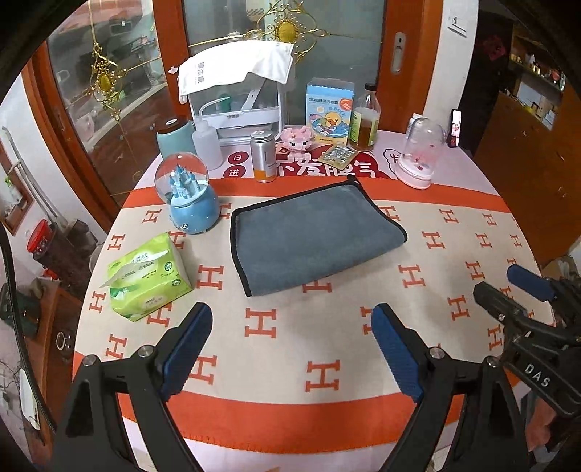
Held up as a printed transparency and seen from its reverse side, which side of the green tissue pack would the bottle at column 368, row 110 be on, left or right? Left.
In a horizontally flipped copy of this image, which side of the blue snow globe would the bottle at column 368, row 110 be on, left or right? Left.
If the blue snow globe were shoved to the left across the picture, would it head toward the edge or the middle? The edge.
